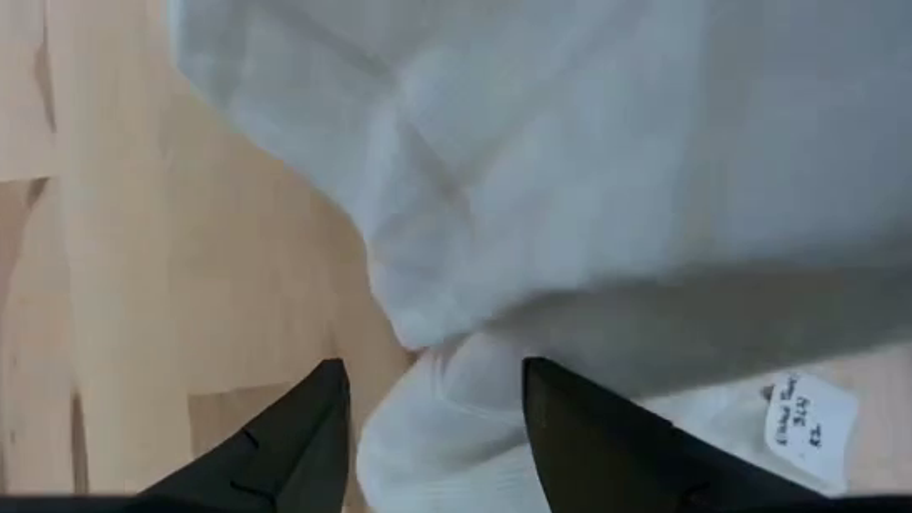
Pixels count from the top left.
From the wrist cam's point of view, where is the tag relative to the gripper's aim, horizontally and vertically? right by 190 mm / down by 84 mm
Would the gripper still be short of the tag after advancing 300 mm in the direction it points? no
